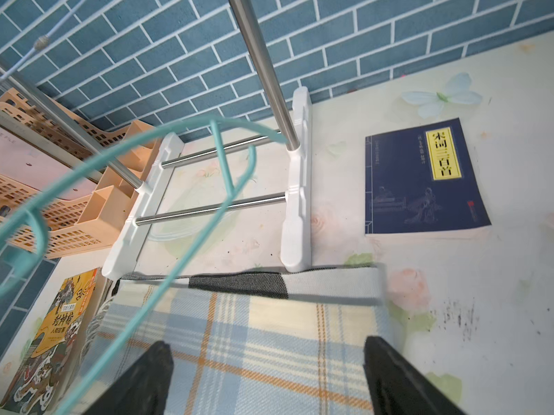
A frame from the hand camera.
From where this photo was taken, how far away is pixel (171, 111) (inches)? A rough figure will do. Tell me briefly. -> 25in.
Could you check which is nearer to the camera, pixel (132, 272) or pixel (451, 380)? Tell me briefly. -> Should be pixel (451, 380).
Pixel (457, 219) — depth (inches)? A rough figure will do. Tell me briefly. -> 12in or so.
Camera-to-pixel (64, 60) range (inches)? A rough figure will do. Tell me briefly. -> 21in from the camera.
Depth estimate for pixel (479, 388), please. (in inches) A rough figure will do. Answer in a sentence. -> I'd estimate 9in.
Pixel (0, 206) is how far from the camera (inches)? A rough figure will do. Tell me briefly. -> About 20in from the camera.
